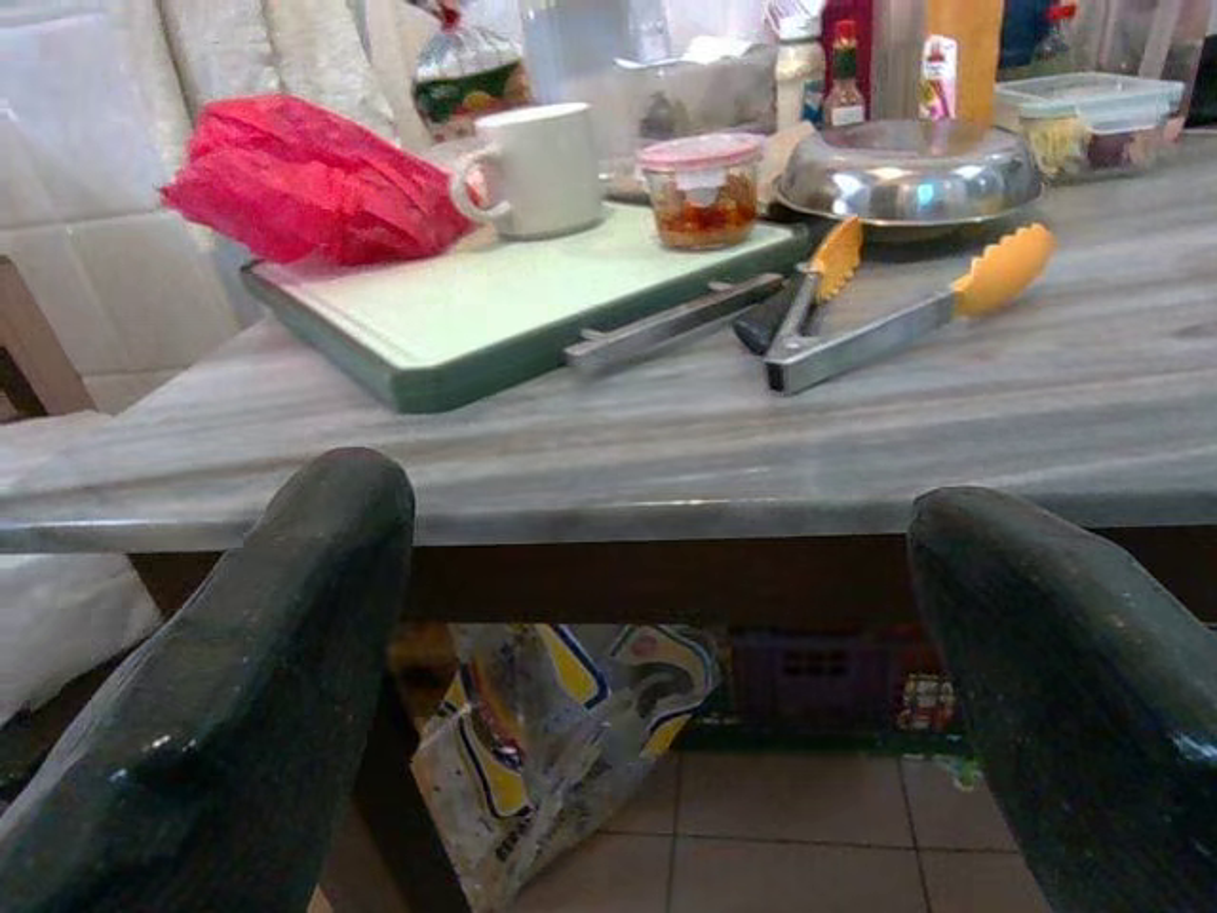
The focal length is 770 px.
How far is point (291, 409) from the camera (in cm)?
39.7
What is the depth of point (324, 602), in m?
0.070
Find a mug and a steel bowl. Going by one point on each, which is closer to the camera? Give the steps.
Mug: at (539, 162), depth ≈ 53.3 cm
Steel bowl: at (833, 175), depth ≈ 48.3 cm
Depths: 48.3 < 53.3
Closer to the camera: steel bowl
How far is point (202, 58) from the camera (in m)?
0.836
